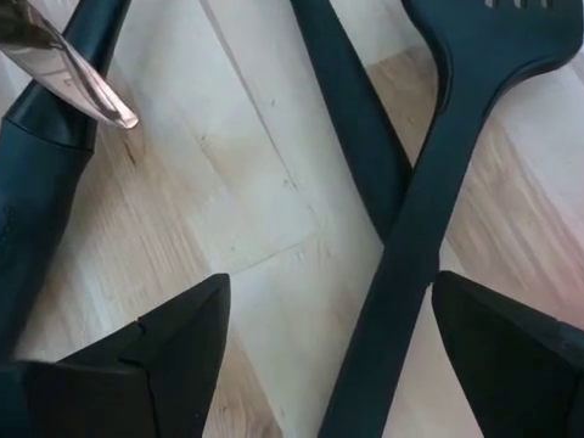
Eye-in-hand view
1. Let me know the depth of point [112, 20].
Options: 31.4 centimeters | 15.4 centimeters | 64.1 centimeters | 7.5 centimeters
15.4 centimeters
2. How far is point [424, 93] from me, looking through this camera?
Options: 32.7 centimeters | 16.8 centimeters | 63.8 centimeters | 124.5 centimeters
16.8 centimeters
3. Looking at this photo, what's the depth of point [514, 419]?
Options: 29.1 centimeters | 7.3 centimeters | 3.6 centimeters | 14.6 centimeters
7.3 centimeters
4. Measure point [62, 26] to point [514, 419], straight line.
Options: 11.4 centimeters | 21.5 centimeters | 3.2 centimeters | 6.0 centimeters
21.5 centimeters
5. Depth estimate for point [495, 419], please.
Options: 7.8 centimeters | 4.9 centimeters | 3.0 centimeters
7.8 centimeters
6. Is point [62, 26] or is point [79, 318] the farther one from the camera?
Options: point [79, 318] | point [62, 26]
point [62, 26]
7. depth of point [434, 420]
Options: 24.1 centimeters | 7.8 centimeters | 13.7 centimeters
13.7 centimeters
